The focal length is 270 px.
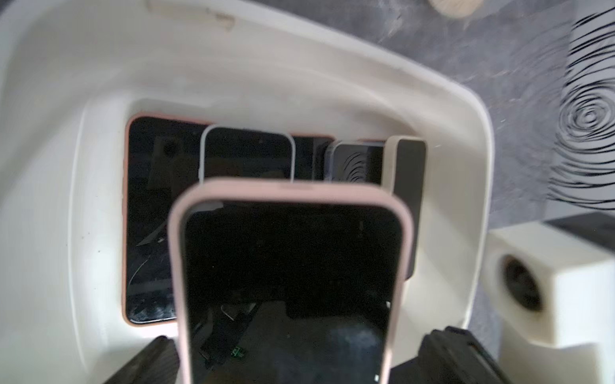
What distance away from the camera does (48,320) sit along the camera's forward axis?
14.8 cm

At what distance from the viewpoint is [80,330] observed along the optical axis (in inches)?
6.88

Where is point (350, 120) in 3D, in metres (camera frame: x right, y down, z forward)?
(0.044, -0.068, 0.275)

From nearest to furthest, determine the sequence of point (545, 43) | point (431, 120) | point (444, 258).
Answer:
point (431, 120), point (444, 258), point (545, 43)

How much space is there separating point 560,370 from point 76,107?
0.260 metres

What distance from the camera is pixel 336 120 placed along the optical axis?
0.267m

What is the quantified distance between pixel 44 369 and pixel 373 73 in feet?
0.893

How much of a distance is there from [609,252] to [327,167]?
18.0 centimetres

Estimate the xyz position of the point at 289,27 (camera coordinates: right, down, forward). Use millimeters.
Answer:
(-11, -88, 152)

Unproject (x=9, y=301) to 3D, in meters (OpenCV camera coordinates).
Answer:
(-0.141, 0.048, 0.118)

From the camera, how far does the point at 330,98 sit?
245 mm

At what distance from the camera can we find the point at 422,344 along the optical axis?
0.328ft

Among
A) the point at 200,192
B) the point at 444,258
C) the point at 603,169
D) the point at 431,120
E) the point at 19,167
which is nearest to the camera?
the point at 200,192

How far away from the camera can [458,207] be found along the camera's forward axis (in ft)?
0.939

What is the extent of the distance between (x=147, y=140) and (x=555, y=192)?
0.692 metres

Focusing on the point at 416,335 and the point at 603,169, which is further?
the point at 603,169

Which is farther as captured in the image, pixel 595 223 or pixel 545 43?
pixel 545 43

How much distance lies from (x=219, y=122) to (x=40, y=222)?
125 millimetres

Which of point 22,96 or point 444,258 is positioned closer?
point 22,96

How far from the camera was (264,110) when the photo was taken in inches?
9.08

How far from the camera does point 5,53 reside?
0.101 m

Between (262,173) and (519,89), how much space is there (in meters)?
0.424

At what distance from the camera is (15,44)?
0.336ft
